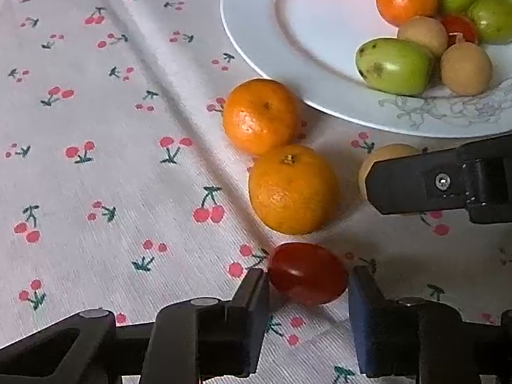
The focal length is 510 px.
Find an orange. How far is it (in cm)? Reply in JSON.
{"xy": [291, 183], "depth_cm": 17.8}
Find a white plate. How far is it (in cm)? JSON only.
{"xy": [298, 30], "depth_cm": 26.6}
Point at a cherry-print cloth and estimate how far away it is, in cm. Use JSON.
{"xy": [19, 158], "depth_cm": 20.2}
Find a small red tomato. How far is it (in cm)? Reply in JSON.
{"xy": [306, 272], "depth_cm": 14.8}
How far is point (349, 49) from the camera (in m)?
0.260
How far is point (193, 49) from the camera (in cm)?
25.4
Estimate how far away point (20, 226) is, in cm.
18.0
